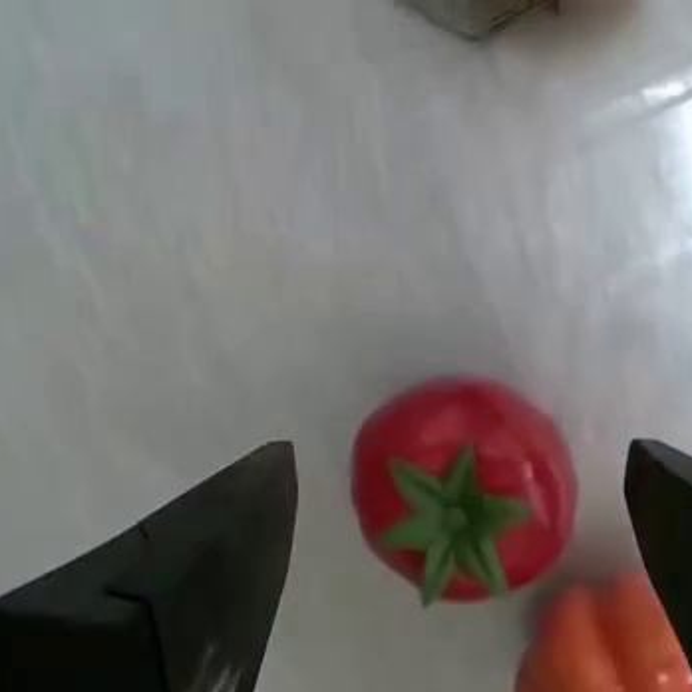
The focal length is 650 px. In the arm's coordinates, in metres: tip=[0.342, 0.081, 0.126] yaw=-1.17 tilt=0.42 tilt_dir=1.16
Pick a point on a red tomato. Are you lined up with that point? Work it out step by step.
Red tomato: pixel (466, 488)
Where the gripper would land: (515, 412)
Offset right in the image ≈ -0.012 m
Offset up in the image ≈ -0.019 m
Image right, in the arm's axes = (cos(yaw), sin(yaw)) = (cos(-1.17), sin(-1.17)) = (0.390, -0.921)
Image up, in the arm's axes = (-sin(yaw), cos(yaw)) = (0.921, 0.390)
Move = offset right · image right + offset up · image up = -0.012 · (0.390, -0.921) + (-0.019) · (0.921, 0.390) = (-0.022, 0.004) m
Goal = tip + move = (0.342, 0.081) + (-0.022, 0.004) = (0.320, 0.085) m
Length of the move = √((-0.022)² + 0.004²) = 0.022 m
Lined up (within 0.02 m)? 0.022 ≥ 0.02, so no
